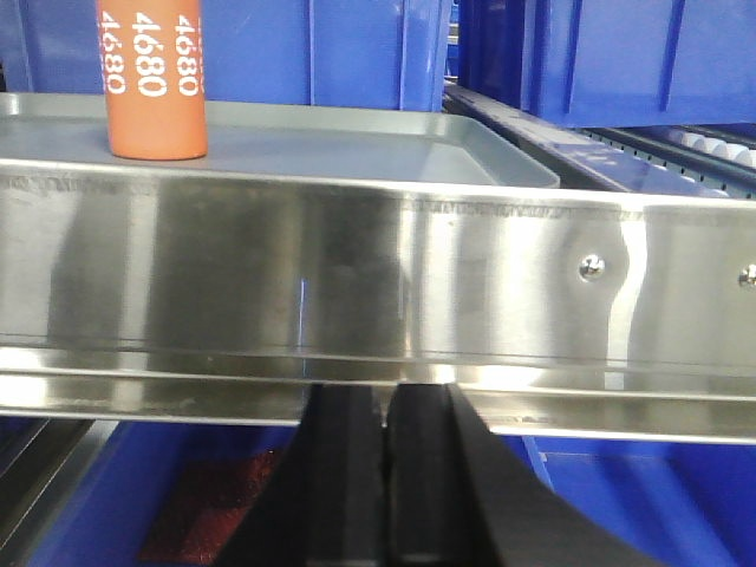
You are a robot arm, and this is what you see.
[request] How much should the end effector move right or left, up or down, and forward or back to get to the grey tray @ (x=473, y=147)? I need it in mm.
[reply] The arm brings its fingertips to the grey tray @ (x=473, y=147) by translating the gripper 67 mm to the right, 3 mm up and 293 mm forward.
